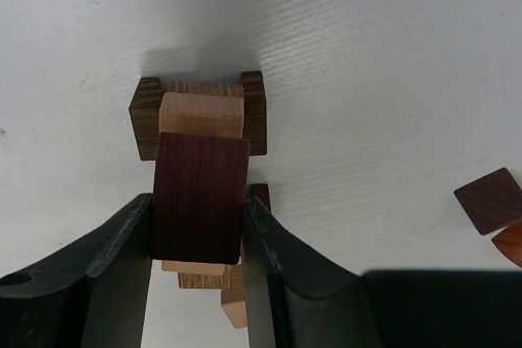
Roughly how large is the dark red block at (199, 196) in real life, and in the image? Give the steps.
Real size ≈ 4.1 cm
Edges: (194, 261), (204, 137)
Size in the image = sqrt((204 - 194)^2 + (261 - 137)^2) = 124 px
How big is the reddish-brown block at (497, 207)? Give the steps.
Real size ≈ 2.8 cm
Edges: (483, 177), (506, 225)
Size in the image = sqrt((506 - 483)^2 + (225 - 177)^2) = 53 px
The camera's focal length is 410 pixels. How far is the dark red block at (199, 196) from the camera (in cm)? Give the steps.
Distance = focal length * real size / size in the image = 410 * 4.1 / 124 = 13.6 cm
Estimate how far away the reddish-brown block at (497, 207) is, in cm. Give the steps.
Distance = focal length * real size / size in the image = 410 * 2.8 / 53 = 21.7 cm
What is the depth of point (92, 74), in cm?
19.8
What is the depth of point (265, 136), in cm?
18.2
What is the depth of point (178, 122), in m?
0.143
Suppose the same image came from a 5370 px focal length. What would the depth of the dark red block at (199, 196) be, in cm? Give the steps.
Distance = focal length * real size / size in the image = 5370 * 4.1 / 124 = 177.6 cm
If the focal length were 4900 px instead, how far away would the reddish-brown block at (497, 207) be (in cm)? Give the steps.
Distance = focal length * real size / size in the image = 4900 * 2.8 / 53 = 258.9 cm
